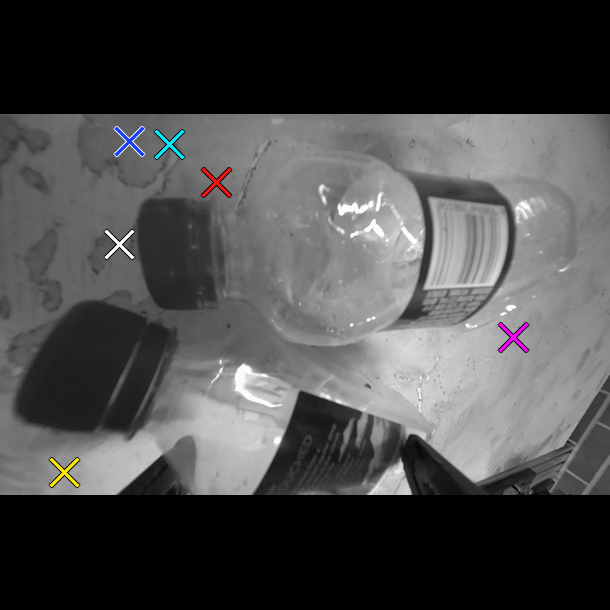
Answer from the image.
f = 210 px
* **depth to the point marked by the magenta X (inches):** 8.4
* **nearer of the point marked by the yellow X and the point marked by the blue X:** point marked by the blue X
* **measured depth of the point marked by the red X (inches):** 3.3
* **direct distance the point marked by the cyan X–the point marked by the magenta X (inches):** 12.0
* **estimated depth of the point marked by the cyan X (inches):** 2.9
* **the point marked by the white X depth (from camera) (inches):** 3.1
